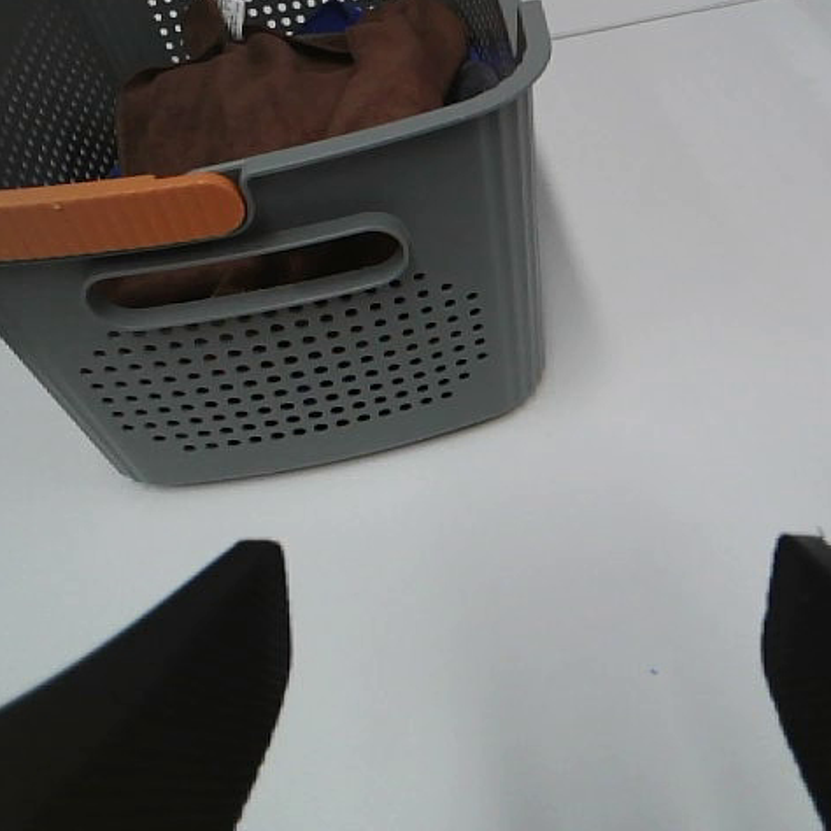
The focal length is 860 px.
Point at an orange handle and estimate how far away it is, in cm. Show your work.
Position in the image: (107, 214)
Edges: (101, 181), (108, 251)
Span in the image = √((108 - 101)² + (251 - 181)²) = 70 px
Physical span ≈ 2.4 cm
Distance from the camera = focal length × physical span / span in the image = 860 × 2.4 / 70 = 29.5 cm
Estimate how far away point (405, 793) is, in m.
0.344
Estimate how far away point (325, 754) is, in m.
0.356
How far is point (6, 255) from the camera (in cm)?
30.2
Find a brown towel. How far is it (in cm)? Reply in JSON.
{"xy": [290, 95], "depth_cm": 46.0}
